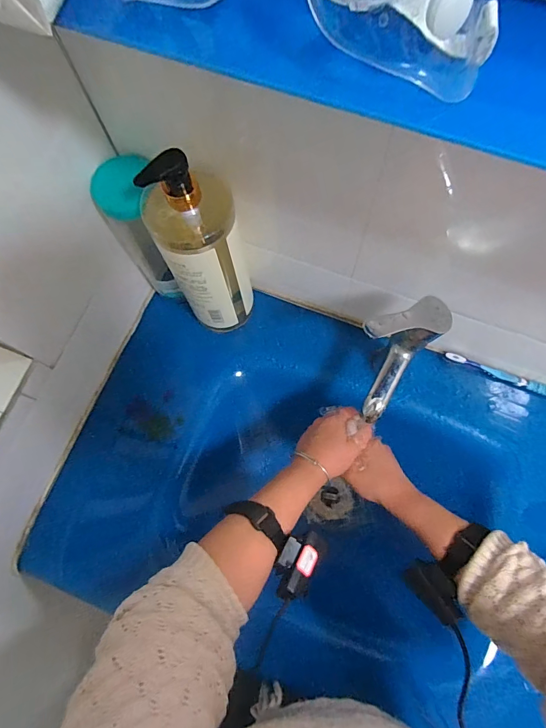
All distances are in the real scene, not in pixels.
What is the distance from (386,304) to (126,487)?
46.0 cm

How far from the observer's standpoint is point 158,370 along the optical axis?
0.59 metres

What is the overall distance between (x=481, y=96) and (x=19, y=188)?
1.293 feet

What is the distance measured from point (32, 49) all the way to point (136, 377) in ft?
1.19

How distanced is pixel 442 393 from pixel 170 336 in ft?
1.40

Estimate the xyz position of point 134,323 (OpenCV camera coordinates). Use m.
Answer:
(-0.212, -0.054, 0.600)

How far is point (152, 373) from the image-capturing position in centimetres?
58.7

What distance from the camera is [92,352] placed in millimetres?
538

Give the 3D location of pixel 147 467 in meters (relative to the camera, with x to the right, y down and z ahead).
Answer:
(-0.187, 0.162, 0.555)

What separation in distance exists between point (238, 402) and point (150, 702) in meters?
0.42

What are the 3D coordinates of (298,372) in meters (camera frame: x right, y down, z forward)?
(0.043, 0.021, 0.588)

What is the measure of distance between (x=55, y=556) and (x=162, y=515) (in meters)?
0.16

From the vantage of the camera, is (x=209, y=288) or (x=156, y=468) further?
(x=156, y=468)

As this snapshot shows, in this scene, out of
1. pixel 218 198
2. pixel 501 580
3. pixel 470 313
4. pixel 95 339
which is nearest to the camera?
pixel 501 580

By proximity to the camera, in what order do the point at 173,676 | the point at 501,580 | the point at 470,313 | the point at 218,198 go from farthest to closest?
1. the point at 470,313
2. the point at 218,198
3. the point at 501,580
4. the point at 173,676

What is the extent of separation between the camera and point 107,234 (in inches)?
19.90

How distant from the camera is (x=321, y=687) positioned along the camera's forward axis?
46.0cm

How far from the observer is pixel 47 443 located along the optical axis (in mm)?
506

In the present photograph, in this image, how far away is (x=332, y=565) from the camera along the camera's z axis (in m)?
0.57

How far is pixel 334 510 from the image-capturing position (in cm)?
62.2

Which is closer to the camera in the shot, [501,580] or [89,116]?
[501,580]

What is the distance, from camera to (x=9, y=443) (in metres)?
0.44

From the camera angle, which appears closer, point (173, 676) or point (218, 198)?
point (173, 676)
